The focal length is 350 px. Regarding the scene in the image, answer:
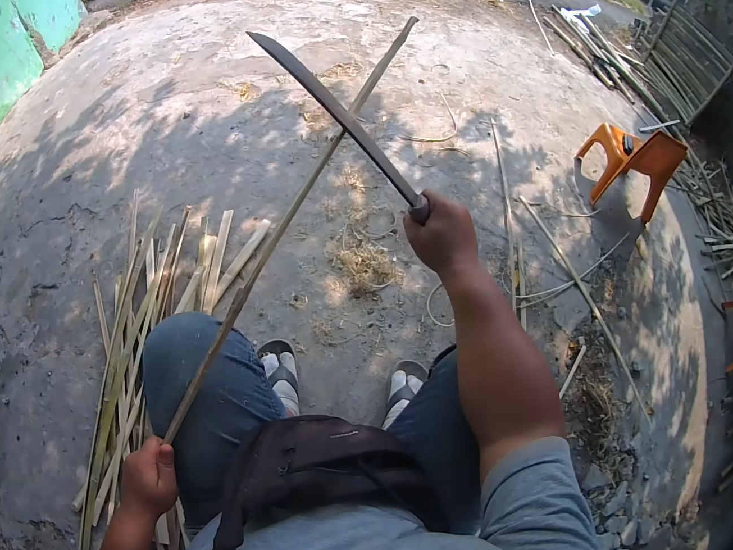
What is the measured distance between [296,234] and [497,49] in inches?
61.39

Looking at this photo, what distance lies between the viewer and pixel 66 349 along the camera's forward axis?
0.637 m

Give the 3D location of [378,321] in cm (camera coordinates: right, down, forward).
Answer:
(3.1, 11.4, 85.4)

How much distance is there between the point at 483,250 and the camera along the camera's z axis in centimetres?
97.7

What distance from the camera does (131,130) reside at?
1.015 meters

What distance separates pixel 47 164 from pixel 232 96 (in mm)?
809

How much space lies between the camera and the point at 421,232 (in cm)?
42.9

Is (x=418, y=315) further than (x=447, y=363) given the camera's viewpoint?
Yes

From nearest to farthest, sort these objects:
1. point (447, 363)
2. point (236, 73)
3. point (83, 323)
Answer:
point (447, 363)
point (83, 323)
point (236, 73)

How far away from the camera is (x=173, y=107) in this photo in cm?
109.0

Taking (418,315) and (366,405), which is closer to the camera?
(366,405)

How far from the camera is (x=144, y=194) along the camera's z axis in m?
0.893

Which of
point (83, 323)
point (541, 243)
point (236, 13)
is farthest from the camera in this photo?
point (236, 13)

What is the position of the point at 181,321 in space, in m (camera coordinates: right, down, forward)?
(-0.223, 0.058, 0.376)

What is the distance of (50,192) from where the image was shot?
82.2cm

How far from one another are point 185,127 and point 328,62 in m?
0.671

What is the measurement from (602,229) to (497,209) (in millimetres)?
456

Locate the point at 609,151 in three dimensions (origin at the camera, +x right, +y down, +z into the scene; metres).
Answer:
(0.907, -0.430, 0.971)

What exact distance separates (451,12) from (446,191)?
62.42 inches

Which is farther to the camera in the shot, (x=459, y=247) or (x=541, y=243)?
(x=541, y=243)

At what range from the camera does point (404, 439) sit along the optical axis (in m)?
0.426

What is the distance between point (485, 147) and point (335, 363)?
892mm

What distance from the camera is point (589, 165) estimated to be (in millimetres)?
1181
